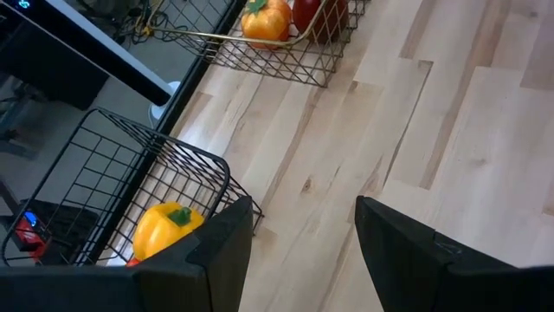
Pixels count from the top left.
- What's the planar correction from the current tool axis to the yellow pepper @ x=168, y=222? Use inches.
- Left by 5.6 in; down by 5.1 in.
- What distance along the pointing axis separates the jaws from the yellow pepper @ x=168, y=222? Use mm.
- 188 mm.
